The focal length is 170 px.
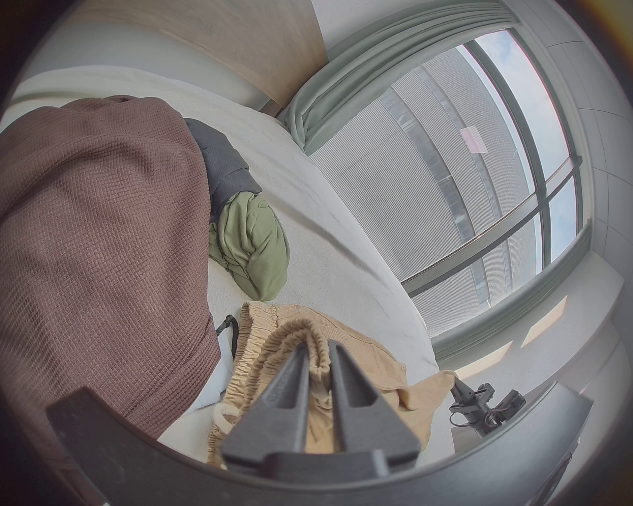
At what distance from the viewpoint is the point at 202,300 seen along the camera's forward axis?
0.109m

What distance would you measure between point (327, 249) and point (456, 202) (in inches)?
48.65

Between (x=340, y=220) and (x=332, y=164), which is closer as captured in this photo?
(x=340, y=220)

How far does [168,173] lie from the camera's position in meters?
0.099

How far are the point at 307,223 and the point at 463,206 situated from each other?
132.4cm

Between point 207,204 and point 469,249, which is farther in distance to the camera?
point 469,249

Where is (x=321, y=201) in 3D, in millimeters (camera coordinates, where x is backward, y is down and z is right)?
(-575, -180, 16)

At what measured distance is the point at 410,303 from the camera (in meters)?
1.168

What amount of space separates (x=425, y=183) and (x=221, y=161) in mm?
1289

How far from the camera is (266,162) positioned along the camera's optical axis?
1.260ft

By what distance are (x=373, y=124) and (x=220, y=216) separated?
119.3 cm

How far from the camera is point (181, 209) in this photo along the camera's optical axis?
109 mm

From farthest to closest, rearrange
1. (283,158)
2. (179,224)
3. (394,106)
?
(394,106)
(283,158)
(179,224)

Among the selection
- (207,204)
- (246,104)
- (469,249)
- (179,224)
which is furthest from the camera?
(469,249)

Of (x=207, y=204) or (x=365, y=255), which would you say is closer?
(x=207, y=204)

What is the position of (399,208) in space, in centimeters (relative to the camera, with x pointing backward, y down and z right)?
(-113.4, -32.3, 59.8)

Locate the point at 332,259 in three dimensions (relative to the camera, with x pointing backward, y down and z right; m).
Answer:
(-0.395, 0.014, 0.037)

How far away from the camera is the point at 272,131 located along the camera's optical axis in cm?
59.5

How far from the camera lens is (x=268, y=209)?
0.216 meters

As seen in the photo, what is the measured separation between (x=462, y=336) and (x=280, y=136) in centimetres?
220.6

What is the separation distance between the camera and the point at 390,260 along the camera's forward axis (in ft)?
4.361

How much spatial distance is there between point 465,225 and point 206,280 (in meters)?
1.601

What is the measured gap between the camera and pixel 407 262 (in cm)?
131.4
